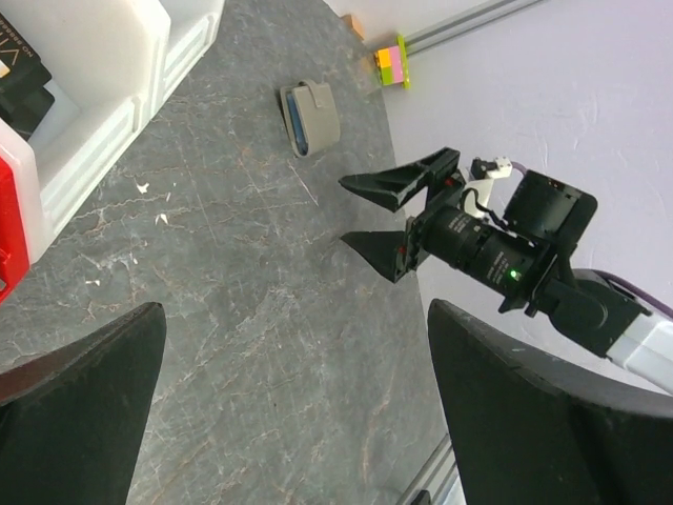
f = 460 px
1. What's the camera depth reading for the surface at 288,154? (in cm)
In this image, the depth of the surface at 288,154 is roughly 48.8 cm.
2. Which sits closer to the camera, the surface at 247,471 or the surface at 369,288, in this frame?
Comparing how far the surface at 247,471 and the surface at 369,288 are from the camera, the nearer is the surface at 247,471.
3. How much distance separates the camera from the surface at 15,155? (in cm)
The range from the camera to the surface at 15,155 is 14.8 cm.
